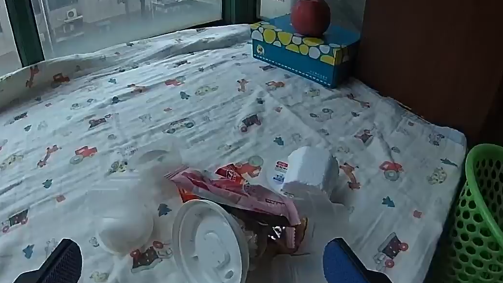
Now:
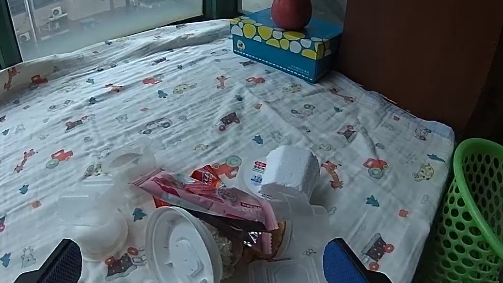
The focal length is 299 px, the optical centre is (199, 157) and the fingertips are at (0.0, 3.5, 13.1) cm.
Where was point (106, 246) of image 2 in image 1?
[132, 239]
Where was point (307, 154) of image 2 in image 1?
[328, 155]
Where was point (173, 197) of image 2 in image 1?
[203, 191]
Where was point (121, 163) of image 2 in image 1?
[147, 159]
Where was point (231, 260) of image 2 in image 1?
[256, 253]
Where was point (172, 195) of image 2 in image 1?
[202, 189]
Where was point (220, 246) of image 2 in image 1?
[247, 239]
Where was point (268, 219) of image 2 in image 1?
[291, 215]
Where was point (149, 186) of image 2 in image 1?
[180, 180]
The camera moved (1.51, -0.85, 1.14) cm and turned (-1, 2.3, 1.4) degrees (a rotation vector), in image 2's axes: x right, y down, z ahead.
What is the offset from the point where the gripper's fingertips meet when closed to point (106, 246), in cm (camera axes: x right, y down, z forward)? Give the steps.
Same point in image 1: (132, 239)
Lens distortion: too large to triangulate
Estimated depth ≈ 28.6 cm
Right of the camera ≈ -9.5 cm
Down from the camera ≈ 9.1 cm
Offset = (right, down, depth) - fingertips = (-9.5, 9.1, 28.6) - (0.0, 3.5, 13.1) = (-9.5, 5.6, 15.5) cm
Would closing now pinch that exact spot? no
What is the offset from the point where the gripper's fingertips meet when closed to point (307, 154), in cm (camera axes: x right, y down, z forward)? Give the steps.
Same point in image 1: (328, 155)
Lens distortion: small
Corrected for the turn = (328, 155) rotated by (1, -2.3, -1.4) degrees = (314, 147)
Parallax in x = 314 - 307 = 7 px, too small to triangulate
Estimated depth ≈ 32.5 cm
Right of the camera ≈ 12.4 cm
Down from the camera ≈ -0.4 cm
Offset = (right, down, depth) - fingertips = (12.4, -0.4, 32.5) - (0.0, 3.5, 13.1) = (12.4, -3.9, 19.4) cm
Would closing now pinch that exact spot? no
